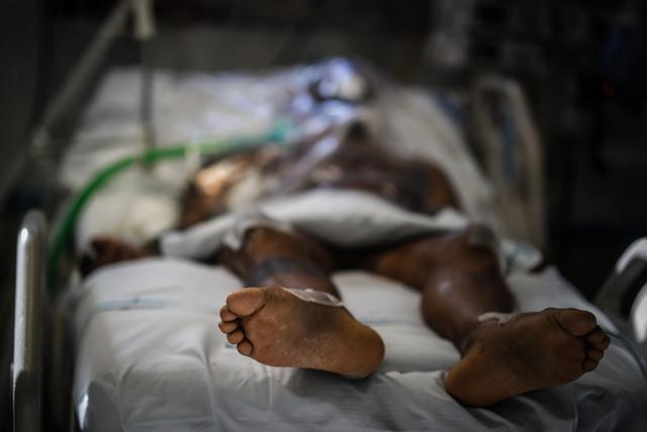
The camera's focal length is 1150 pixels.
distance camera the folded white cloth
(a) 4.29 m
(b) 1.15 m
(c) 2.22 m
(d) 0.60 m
(c)
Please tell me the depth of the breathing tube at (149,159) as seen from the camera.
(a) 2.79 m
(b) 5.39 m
(a)
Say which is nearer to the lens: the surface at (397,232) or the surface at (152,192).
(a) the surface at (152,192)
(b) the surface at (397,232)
(b)
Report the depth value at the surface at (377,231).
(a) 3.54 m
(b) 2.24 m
(b)
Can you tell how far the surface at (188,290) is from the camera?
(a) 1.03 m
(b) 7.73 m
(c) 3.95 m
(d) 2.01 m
(d)
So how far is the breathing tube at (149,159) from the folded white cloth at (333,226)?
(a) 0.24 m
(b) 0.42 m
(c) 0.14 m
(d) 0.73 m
(d)
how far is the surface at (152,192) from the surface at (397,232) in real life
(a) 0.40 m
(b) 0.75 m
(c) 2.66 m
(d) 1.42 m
(b)
